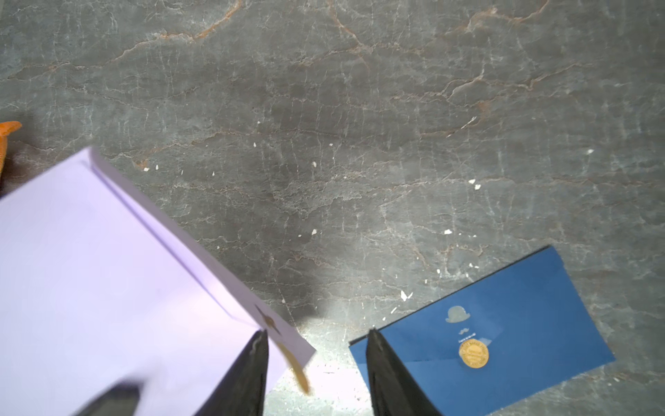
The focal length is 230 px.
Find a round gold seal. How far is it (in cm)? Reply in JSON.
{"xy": [473, 354], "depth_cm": 22.9}
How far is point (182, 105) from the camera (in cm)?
27.4
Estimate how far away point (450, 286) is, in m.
0.23
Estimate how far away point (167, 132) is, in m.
0.27
